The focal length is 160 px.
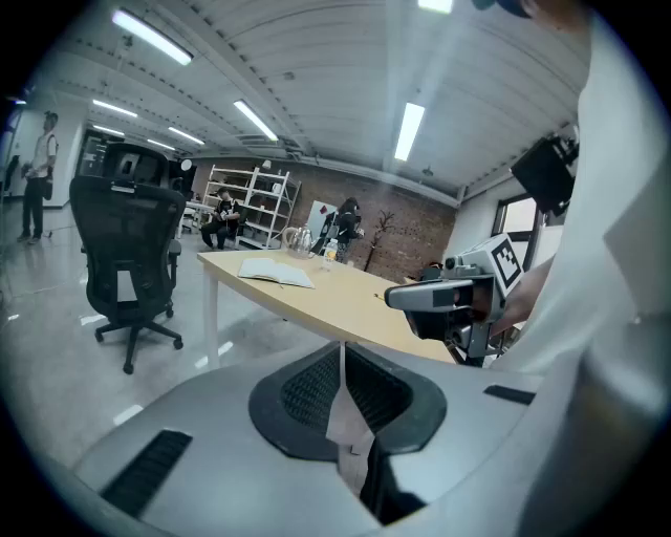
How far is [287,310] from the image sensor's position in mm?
444

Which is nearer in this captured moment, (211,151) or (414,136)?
(414,136)

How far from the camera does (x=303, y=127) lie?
2573 mm

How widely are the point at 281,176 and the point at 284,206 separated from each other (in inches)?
31.09

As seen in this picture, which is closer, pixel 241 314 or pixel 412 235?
pixel 241 314

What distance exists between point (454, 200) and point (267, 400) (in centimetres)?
403.4

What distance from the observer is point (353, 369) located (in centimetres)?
9.1

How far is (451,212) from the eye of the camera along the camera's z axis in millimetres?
3142

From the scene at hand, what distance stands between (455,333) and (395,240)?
11.812 feet

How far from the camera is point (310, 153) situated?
3.430 meters

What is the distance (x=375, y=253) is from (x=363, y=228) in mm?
661

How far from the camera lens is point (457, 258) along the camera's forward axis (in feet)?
0.683

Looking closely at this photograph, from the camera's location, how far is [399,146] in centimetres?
188.5

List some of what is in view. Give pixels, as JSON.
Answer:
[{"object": "notebook", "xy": [276, 272]}]

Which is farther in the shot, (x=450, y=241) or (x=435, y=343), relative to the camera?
(x=450, y=241)

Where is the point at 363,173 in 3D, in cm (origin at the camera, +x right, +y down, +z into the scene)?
(54.1, -212.1, 325.1)

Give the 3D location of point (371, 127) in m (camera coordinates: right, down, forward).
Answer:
(0.543, -2.353, 2.119)

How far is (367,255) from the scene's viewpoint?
12.095 ft
